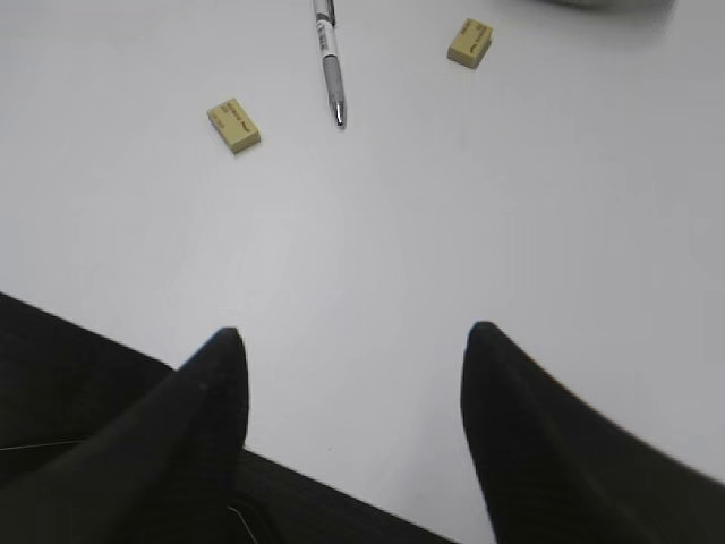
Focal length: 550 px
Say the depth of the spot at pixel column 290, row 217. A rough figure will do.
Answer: The camera is 14 inches from the spot at pixel column 290, row 217.
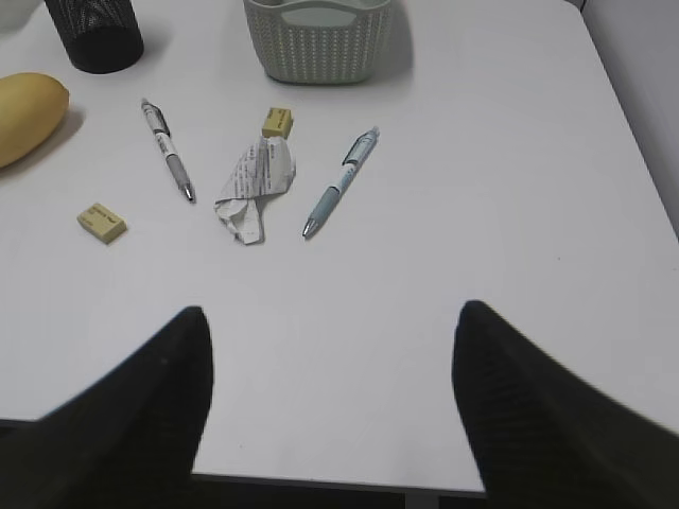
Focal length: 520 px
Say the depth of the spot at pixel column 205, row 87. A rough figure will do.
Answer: The camera is 21 inches from the spot at pixel column 205, row 87.
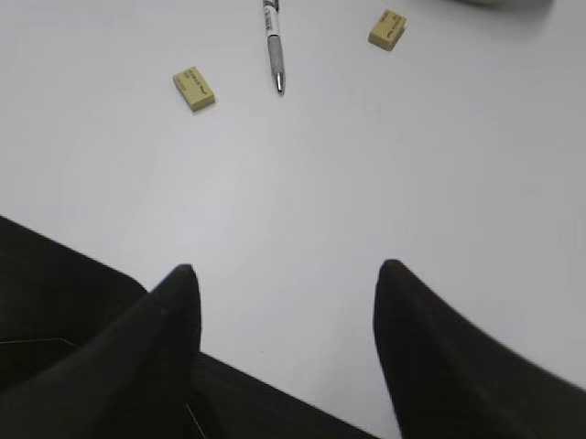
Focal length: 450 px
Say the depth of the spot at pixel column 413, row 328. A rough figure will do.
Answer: The camera is 4 inches from the spot at pixel column 413, row 328.
